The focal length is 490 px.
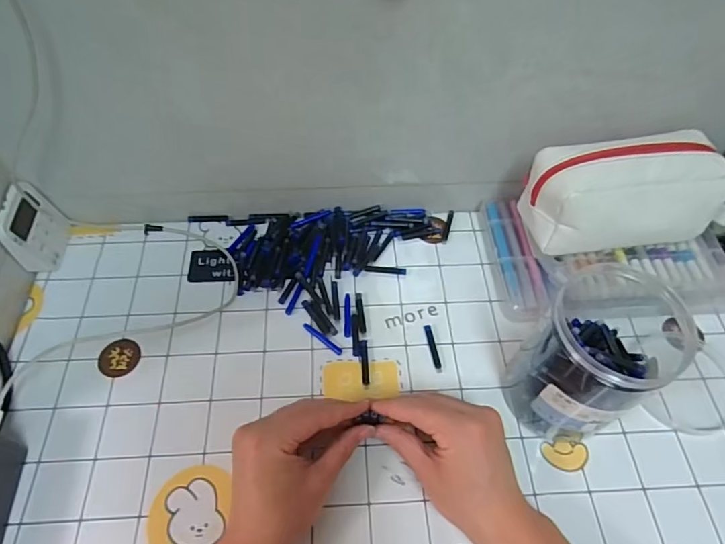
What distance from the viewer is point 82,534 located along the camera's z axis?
0.405 m

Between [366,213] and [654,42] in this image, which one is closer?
[654,42]

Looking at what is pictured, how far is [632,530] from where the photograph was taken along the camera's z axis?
1.374 feet

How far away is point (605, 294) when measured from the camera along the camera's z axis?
0.510 m

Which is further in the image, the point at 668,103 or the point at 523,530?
the point at 668,103

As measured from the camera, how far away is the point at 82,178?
548 mm

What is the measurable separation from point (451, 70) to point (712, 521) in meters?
0.457

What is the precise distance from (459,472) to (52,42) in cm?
48.2

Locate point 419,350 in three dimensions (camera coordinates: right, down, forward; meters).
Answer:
(0.058, 0.081, 0.507)

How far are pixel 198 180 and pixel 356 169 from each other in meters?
0.184

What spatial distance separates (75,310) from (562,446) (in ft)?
1.676

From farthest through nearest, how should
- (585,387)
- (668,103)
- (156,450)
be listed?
(668,103), (156,450), (585,387)

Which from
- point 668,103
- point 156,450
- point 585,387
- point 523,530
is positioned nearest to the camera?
point 523,530

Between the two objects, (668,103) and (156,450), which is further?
(668,103)

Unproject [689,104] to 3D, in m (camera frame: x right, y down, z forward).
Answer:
(0.334, -0.171, 0.504)

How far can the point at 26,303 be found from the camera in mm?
532

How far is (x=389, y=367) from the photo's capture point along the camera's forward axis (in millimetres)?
496

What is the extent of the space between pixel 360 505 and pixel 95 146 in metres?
0.440

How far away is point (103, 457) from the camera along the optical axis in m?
0.443

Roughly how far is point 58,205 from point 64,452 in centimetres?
28.2

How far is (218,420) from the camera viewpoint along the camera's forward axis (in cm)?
46.1

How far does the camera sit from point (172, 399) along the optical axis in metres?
0.472

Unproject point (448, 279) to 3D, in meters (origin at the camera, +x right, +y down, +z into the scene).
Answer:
(0.097, 0.008, 0.558)
